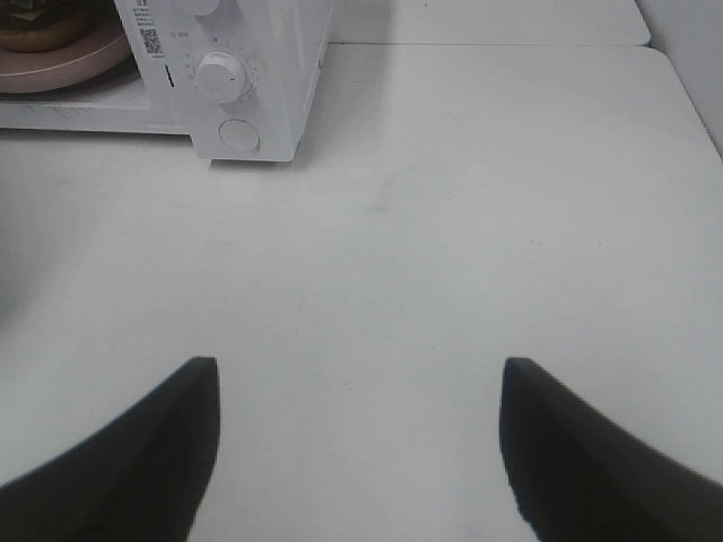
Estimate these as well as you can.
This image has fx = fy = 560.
Prompt: The microwave located at (x=219, y=72) left or right of gripper?
Response: Left

Prompt: Should the gripper move right or left so that it ends up closer to the round button located at (x=237, y=132)?
Response: Left

Prompt: Would the fingertips undershoot the microwave located at (x=219, y=72) if the gripper advanced 20 cm?
Response: Yes

